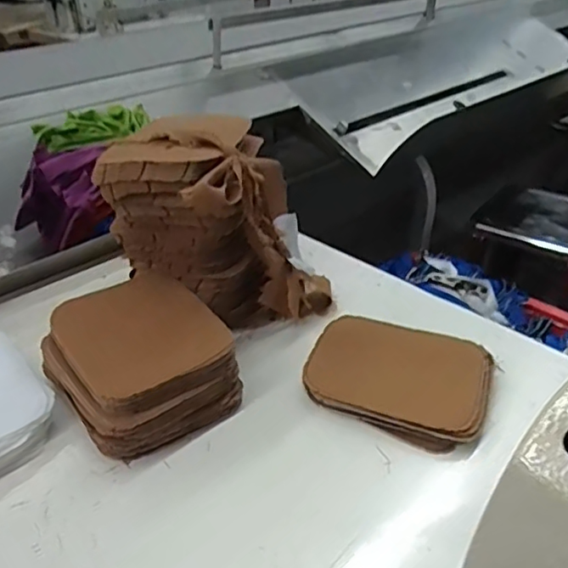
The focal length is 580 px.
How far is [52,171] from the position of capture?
682mm

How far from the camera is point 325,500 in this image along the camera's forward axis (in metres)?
0.416

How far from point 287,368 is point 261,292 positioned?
0.082m

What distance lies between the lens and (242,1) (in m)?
2.196

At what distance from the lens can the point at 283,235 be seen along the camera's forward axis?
0.556m

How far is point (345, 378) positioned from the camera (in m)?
0.493

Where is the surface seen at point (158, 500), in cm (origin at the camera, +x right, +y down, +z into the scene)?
(-8.9, 15.4, 40.4)

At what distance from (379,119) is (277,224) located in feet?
2.710

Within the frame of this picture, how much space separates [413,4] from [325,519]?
1.691 meters

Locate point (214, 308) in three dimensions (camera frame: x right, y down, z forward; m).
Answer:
(-0.067, 0.024, 0.548)

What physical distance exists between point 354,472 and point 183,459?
130 mm

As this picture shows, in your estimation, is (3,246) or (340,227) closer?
(3,246)

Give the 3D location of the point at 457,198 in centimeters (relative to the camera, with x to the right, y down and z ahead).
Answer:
(53.1, -26.4, 180.5)

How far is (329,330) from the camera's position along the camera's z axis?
54.5 cm

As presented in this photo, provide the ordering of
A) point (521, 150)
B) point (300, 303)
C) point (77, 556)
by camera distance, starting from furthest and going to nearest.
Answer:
point (521, 150) → point (300, 303) → point (77, 556)

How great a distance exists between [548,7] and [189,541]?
241.7cm

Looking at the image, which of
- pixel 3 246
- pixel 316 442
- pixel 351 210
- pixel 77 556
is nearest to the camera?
pixel 77 556

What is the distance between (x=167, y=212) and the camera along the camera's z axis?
515 millimetres

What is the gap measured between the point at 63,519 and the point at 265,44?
1121 millimetres

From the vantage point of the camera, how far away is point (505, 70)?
163.9cm

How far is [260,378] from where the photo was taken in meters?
0.504

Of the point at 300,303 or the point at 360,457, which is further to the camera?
the point at 300,303

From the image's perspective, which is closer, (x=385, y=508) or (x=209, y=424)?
(x=385, y=508)
